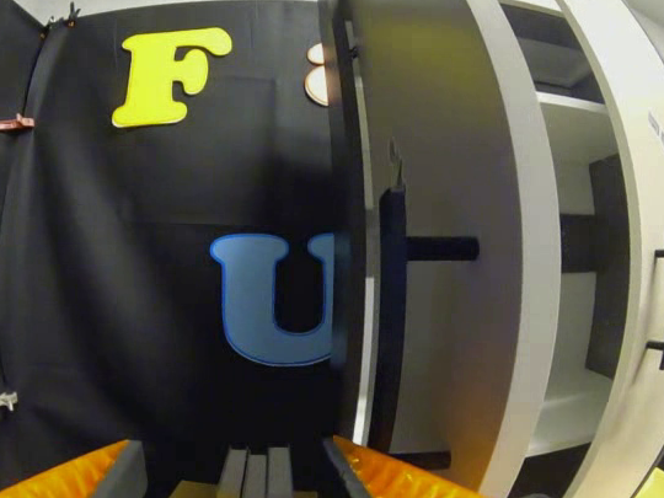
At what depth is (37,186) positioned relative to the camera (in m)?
0.70

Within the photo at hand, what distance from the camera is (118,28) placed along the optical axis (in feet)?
2.64

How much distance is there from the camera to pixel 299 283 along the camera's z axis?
2.768 ft

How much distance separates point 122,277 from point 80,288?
0.10 meters

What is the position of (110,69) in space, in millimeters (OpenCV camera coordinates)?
(-528, -535, 786)

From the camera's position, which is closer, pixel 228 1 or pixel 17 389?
pixel 17 389

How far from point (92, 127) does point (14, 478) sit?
1.00m

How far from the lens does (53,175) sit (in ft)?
2.35

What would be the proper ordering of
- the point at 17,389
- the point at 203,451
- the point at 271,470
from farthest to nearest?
the point at 203,451
the point at 17,389
the point at 271,470

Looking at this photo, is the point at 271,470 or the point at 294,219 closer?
the point at 271,470

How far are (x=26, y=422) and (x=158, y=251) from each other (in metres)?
0.57

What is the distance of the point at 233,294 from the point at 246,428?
0.36 m

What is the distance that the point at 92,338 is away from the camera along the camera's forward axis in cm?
72.3

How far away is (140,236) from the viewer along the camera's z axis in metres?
0.78

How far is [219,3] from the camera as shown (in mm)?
876

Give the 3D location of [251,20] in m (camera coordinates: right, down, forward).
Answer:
(-0.172, -0.703, 0.882)

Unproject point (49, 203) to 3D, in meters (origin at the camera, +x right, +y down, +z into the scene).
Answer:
(-0.621, -0.125, 0.709)

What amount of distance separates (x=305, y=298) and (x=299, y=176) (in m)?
0.30

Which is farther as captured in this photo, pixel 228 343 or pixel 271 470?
pixel 228 343

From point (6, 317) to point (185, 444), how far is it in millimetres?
530

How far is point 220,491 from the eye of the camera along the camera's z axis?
0.42 meters

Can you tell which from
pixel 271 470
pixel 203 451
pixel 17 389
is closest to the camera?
pixel 271 470

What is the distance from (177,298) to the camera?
30.99 inches
